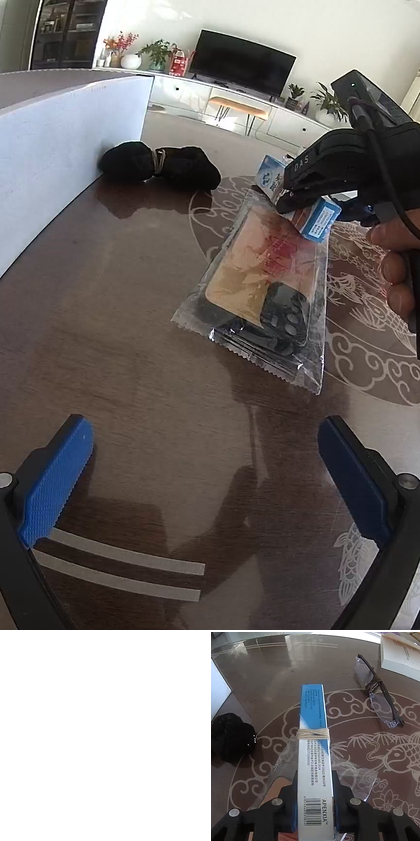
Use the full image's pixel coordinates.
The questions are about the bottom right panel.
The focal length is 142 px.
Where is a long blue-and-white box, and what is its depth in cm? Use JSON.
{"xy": [314, 755], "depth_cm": 10.4}
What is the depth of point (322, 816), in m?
0.079
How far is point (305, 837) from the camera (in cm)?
7.1
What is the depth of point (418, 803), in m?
0.116
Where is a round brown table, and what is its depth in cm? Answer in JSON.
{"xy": [415, 760], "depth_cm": 13.9}
